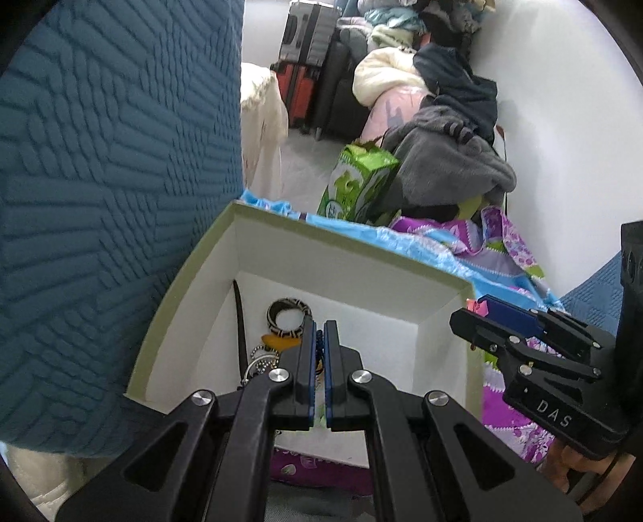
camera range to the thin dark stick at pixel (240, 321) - 24.2cm
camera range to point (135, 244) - 12.7cm
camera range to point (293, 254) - 24.0cm
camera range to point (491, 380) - 27.0cm
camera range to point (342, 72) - 98.7cm
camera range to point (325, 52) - 95.1cm
